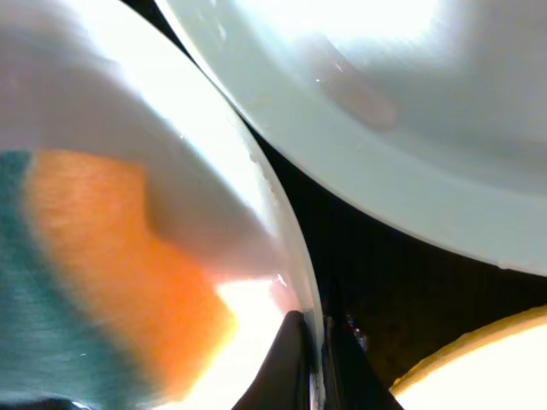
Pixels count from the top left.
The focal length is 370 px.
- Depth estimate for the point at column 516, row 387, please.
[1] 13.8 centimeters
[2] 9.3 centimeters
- 2
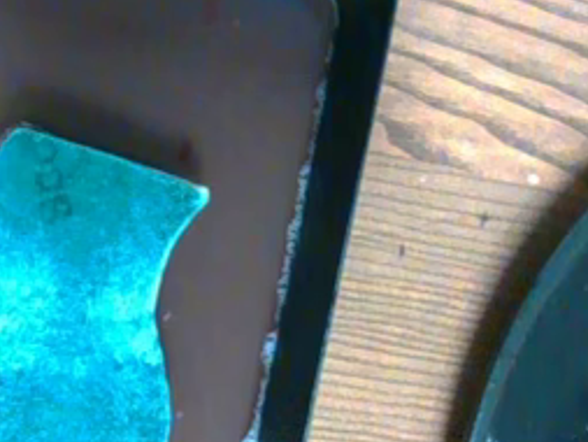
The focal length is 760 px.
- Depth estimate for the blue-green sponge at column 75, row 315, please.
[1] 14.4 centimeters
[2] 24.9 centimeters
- 2
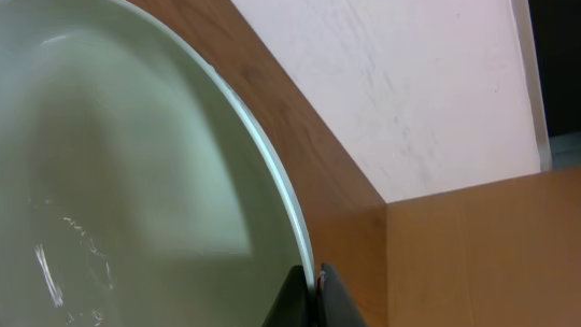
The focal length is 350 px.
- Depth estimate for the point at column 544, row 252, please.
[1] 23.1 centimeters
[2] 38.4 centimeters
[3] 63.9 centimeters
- 3
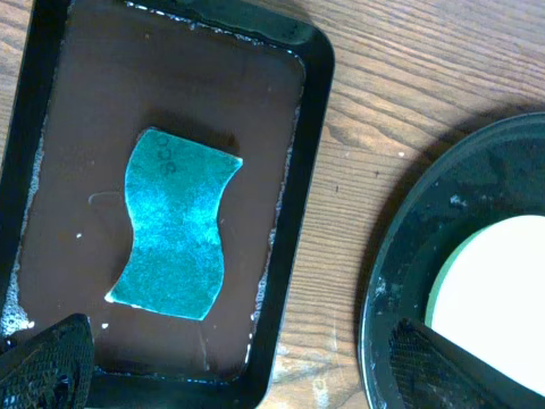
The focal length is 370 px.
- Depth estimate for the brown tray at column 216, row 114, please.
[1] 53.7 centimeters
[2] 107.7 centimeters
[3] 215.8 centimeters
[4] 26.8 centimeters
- 4
